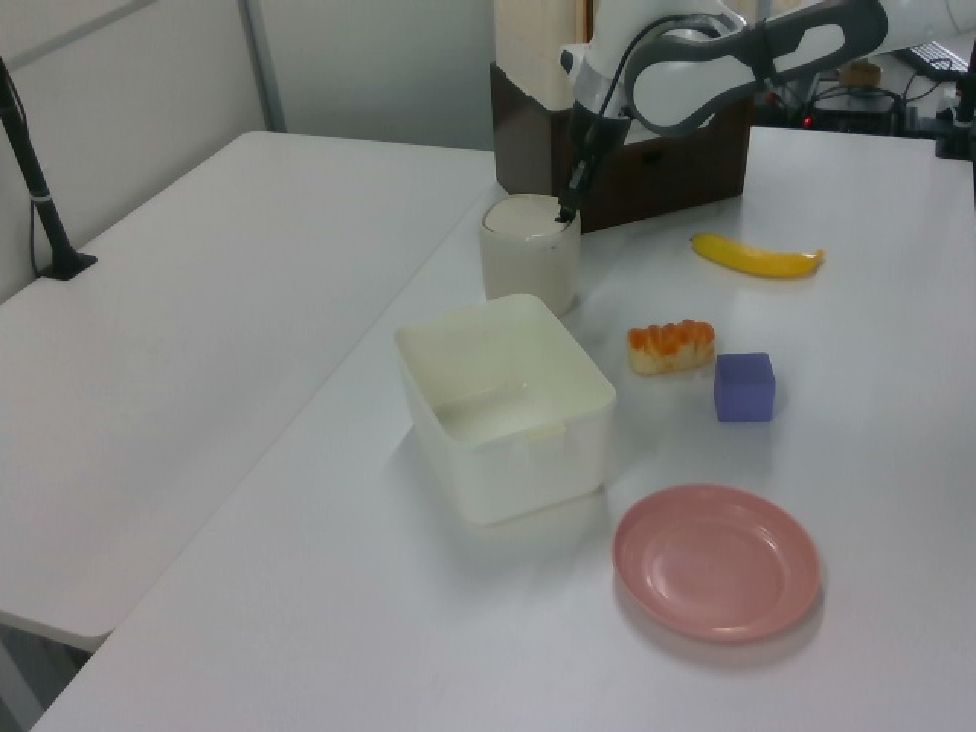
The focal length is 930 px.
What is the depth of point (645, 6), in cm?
99.4
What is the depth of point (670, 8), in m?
0.999
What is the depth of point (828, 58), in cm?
87.6
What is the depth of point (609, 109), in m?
1.086
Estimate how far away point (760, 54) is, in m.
0.893
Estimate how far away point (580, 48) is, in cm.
112.7
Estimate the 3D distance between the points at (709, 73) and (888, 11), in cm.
16.6
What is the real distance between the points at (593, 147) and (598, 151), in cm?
0.9
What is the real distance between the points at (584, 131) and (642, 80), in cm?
18.0
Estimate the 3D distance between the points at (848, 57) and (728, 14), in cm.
17.9
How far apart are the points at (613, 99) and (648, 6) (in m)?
0.115
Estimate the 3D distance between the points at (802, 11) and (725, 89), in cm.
9.8
